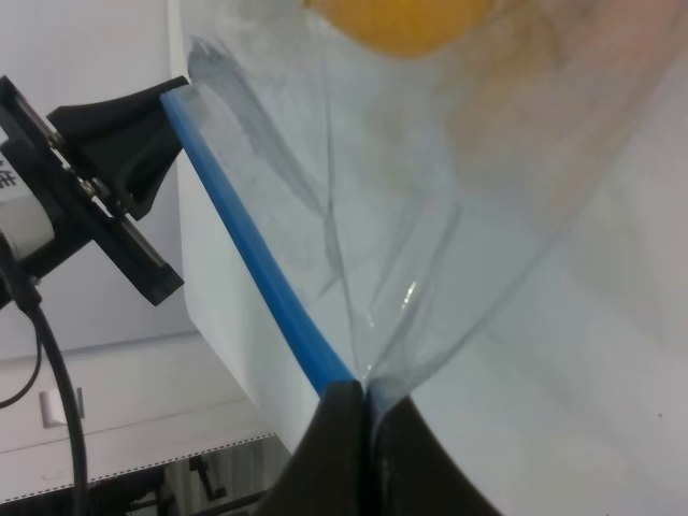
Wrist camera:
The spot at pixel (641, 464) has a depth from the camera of 0.207 m.
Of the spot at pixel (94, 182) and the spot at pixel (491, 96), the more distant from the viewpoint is the spot at pixel (94, 182).
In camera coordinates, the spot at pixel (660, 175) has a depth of 0.191 m.
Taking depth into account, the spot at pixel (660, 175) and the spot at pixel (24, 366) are 0.929 m apart.
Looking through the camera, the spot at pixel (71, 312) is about 0.761 m away.
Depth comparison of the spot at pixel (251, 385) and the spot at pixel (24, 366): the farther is the spot at pixel (24, 366).
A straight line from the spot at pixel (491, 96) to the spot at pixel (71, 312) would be 0.645 m long.
